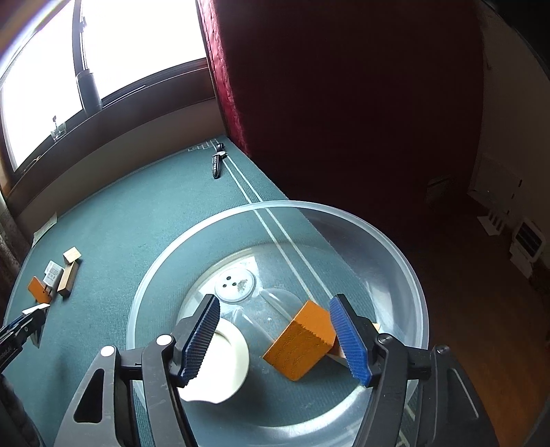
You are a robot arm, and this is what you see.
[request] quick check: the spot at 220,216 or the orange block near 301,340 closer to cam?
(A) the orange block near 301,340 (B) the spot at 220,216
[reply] (A) the orange block near 301,340
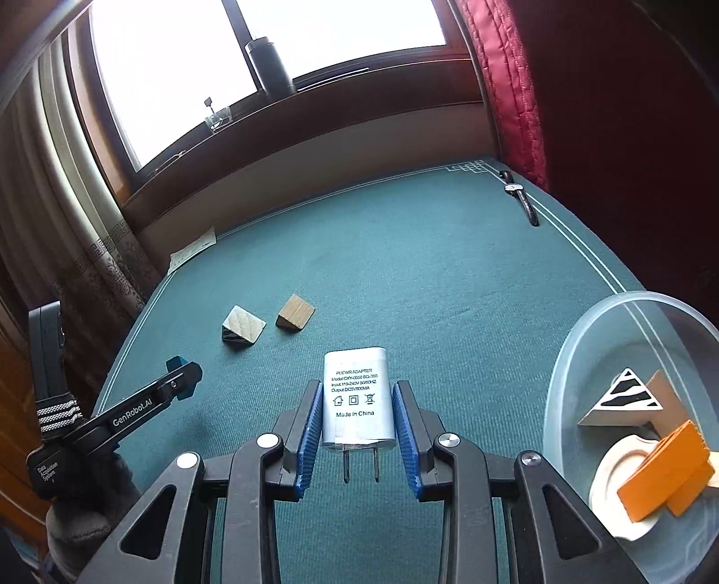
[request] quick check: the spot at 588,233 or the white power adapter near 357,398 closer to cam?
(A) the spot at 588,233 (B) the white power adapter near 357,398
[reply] (B) the white power adapter near 357,398
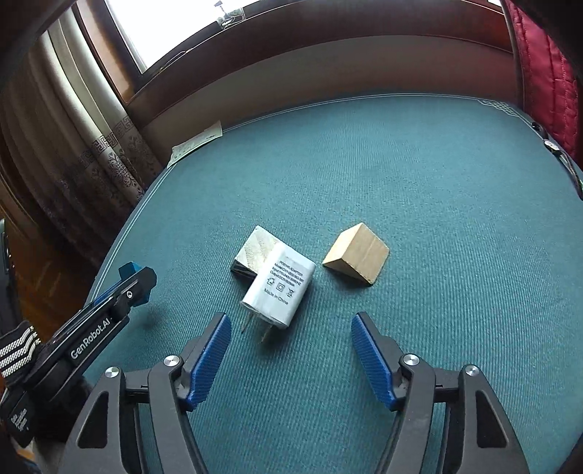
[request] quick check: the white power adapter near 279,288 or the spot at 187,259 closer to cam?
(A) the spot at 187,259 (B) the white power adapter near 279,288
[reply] (B) the white power adapter near 279,288
